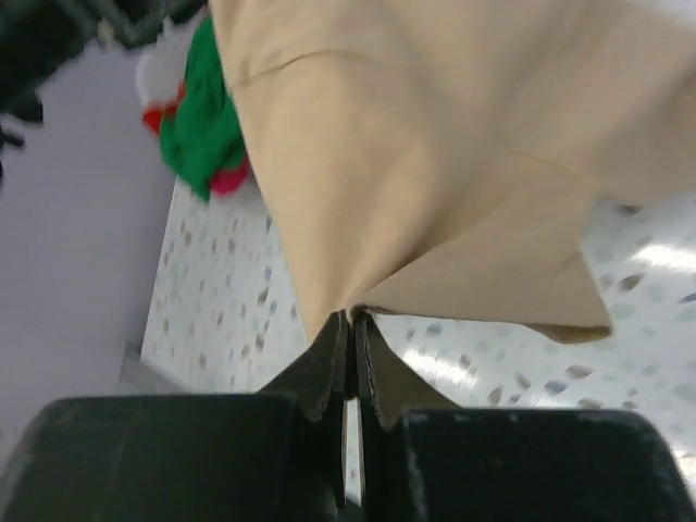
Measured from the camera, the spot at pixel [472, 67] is 27 cm away.
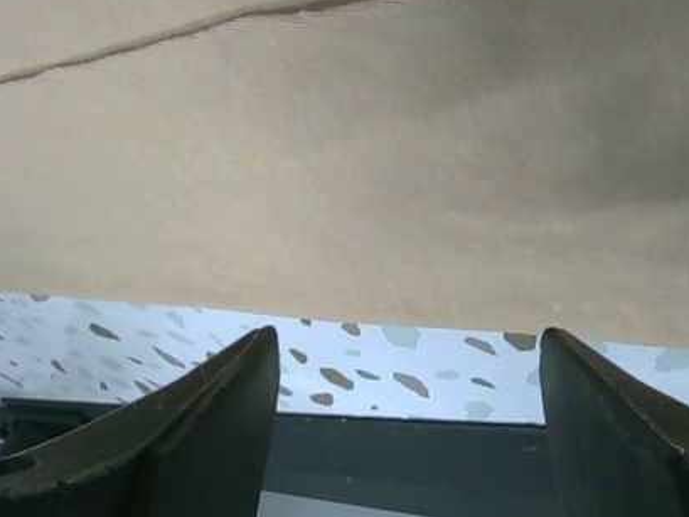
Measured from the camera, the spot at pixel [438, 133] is 17 cm away.
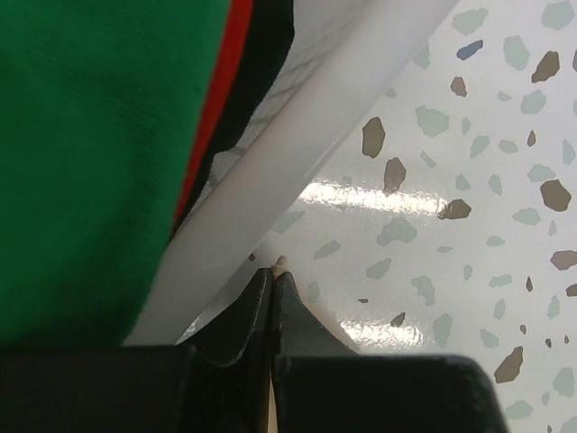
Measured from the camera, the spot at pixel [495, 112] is 19 cm away.
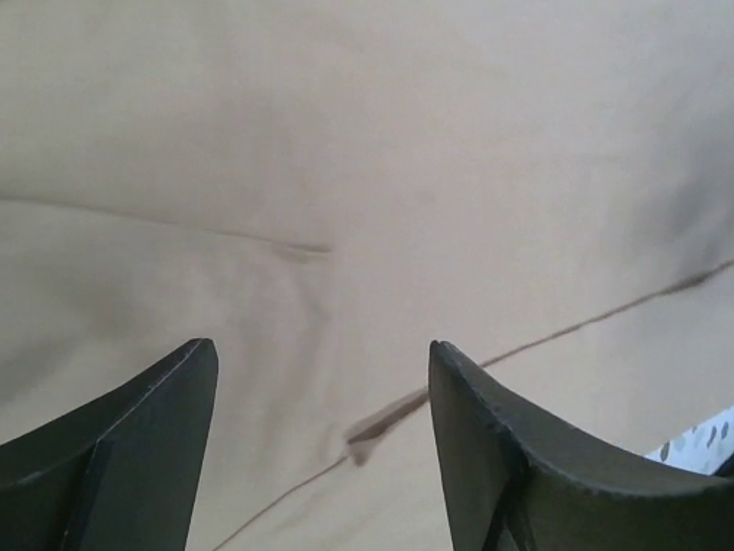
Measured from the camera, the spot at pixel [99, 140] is 20 cm away.
